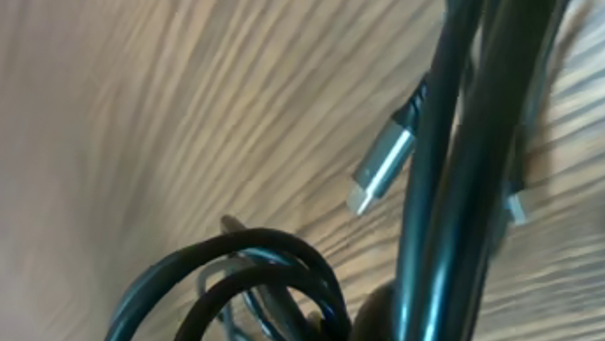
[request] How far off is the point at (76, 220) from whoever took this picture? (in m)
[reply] 0.458 metres.
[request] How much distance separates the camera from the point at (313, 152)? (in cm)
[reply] 25.2 centimetres.
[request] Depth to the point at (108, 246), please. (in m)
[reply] 0.435 metres.
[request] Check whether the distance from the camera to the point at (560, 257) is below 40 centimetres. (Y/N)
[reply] Y.
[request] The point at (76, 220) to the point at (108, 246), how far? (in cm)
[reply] 4.1 centimetres.
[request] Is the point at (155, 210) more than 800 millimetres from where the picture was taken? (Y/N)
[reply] N.
